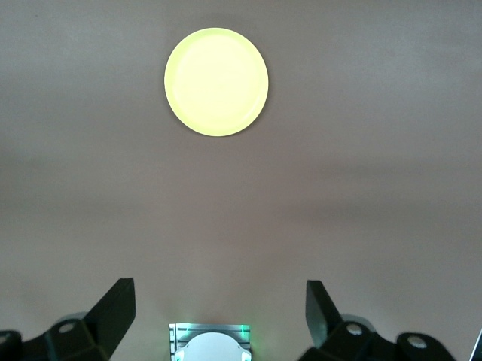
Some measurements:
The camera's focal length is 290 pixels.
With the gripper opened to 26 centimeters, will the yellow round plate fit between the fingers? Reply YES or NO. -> YES
